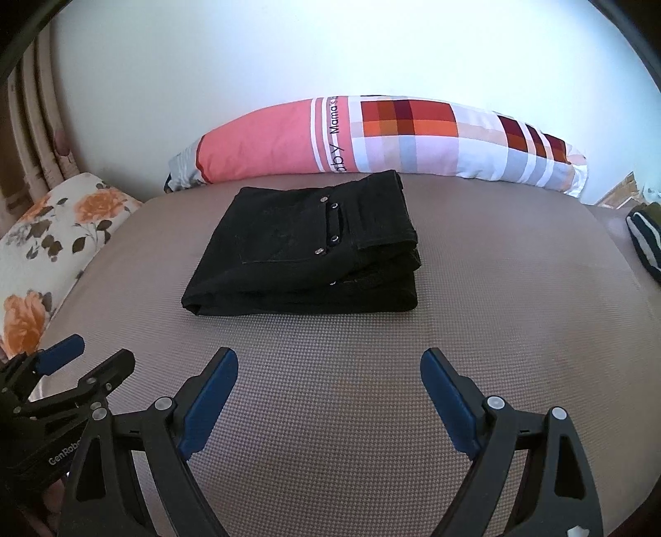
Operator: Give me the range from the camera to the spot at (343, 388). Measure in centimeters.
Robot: About 19.7 centimeters
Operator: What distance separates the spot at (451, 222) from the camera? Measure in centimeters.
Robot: About 33.3 centimeters
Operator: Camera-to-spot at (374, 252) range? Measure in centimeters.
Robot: About 22.6 centimeters
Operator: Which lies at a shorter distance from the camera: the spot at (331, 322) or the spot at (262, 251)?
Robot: The spot at (331, 322)
